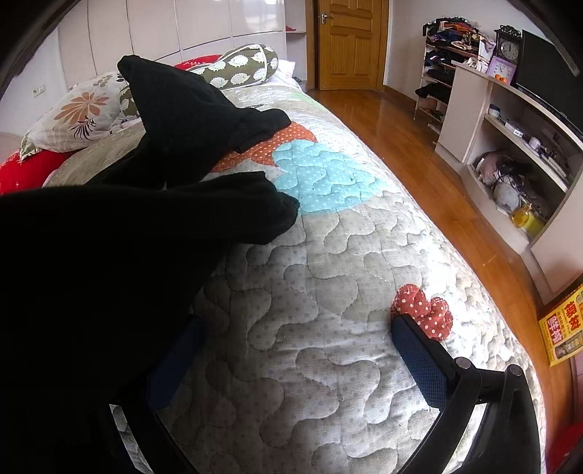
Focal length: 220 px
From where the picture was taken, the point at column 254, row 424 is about three inches away.
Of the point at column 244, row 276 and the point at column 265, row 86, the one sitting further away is the point at column 265, row 86.
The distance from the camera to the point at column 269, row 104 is twelve inches.
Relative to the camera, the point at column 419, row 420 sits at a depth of three inches.
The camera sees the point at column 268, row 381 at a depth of four inches.
